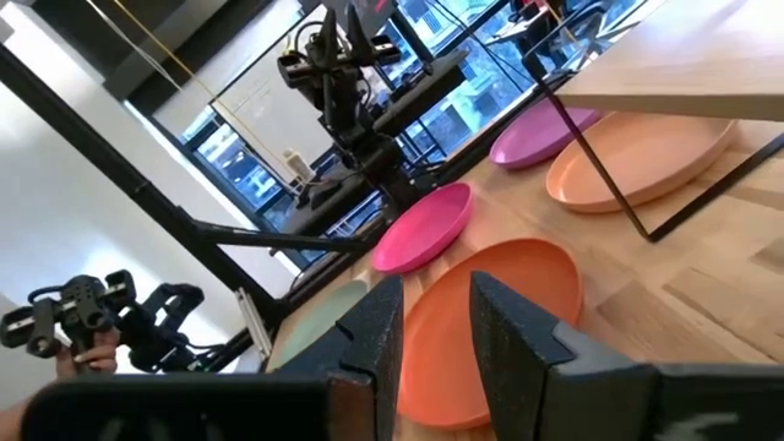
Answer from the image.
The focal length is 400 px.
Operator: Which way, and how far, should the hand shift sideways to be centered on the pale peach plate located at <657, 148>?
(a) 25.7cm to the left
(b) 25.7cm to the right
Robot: b
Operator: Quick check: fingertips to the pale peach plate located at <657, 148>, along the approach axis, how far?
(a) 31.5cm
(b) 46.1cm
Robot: a
